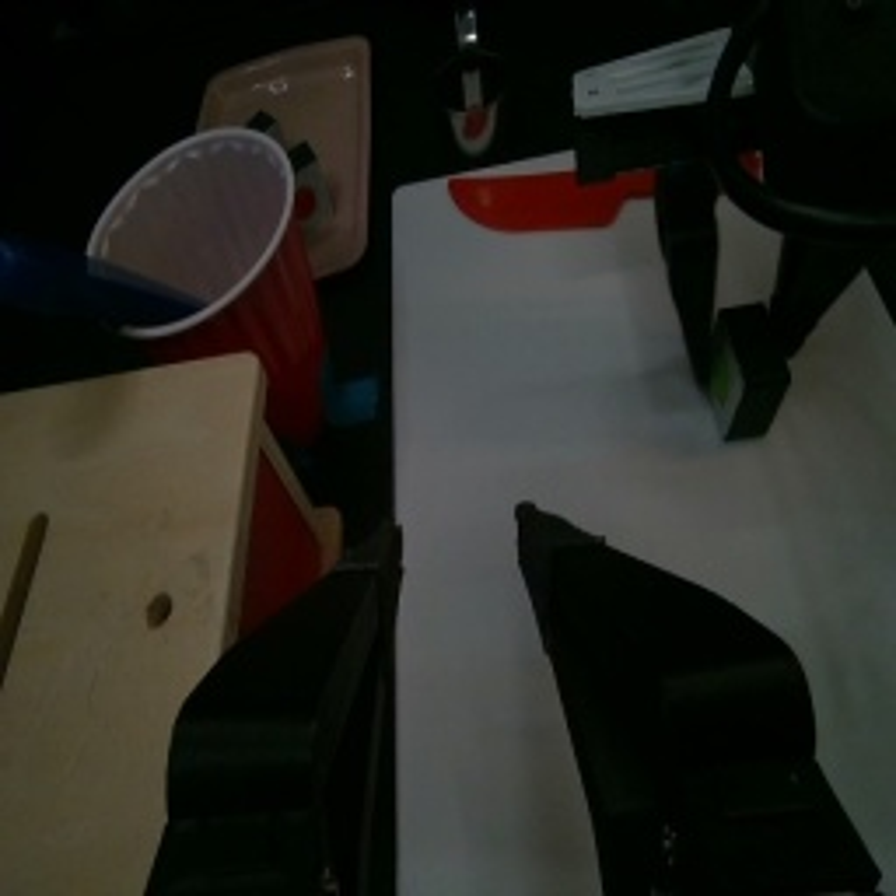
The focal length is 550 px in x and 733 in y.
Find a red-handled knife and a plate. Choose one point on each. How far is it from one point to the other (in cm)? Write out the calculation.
Red-handled knife: pixel (554, 201), depth ≈ 36.0 cm
Plate: pixel (320, 96), depth ≈ 45.0 cm
Gap in the image plane ≈ 20.1 cm
Depth gap = 45.0 − 36.0 = 9.0 cm
Total distance = √(gap in the image plane² + depth gap²) = √(20.1² + 9.0²) = 22.0 cm
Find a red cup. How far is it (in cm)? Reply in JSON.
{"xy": [211, 218], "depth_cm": 27.9}
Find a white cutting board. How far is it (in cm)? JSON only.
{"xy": [547, 372], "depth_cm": 30.9}
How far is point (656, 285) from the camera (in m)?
0.322
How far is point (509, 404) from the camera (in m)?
0.305
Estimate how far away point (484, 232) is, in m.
0.357
